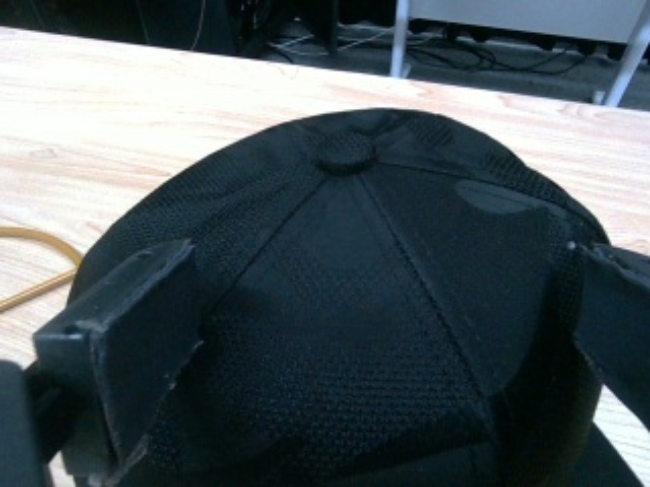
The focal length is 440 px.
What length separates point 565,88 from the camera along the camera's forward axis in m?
1.680

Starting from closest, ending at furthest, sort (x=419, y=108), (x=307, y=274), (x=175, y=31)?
(x=307, y=274) → (x=419, y=108) → (x=175, y=31)

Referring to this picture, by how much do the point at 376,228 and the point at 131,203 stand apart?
240 millimetres

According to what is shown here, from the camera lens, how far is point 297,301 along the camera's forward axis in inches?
3.66

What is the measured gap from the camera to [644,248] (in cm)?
25.9

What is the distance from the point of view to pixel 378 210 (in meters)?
0.104

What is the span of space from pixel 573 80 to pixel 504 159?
197.4 centimetres

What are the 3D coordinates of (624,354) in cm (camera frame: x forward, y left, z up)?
(7.4, -5.2, -1.9)

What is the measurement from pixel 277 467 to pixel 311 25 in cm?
206.2

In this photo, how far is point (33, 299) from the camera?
0.239m

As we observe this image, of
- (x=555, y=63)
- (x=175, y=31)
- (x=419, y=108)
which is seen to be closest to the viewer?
(x=419, y=108)

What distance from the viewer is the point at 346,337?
0.285 ft

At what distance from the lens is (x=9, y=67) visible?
0.437 metres

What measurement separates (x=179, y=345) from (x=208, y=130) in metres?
0.302

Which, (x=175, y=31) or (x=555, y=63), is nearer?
(x=175, y=31)

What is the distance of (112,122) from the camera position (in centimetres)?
36.6

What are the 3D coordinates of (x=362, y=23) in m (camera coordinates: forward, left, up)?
(2.065, -0.178, 1.038)

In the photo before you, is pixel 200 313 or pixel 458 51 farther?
pixel 458 51

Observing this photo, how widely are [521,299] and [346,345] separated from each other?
0.121 ft

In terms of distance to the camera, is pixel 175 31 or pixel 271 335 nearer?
pixel 271 335

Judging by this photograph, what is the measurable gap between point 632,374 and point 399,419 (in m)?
0.041

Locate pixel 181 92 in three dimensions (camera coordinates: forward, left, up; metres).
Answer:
(0.403, 0.129, 0.137)

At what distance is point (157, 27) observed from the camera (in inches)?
55.21
